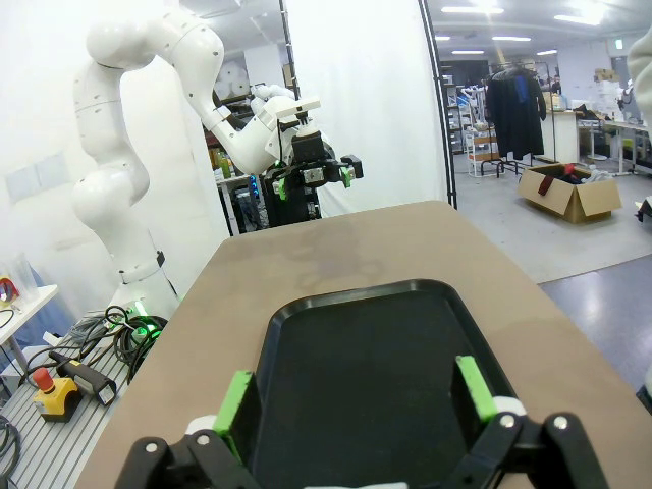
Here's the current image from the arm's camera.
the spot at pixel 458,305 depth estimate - 45.8 cm
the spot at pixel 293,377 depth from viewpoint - 40.9 cm
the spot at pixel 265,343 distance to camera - 45.1 cm
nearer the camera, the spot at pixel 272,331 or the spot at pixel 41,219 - The spot at pixel 272,331
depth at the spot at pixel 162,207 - 166.9 cm
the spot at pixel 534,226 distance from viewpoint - 274.5 cm
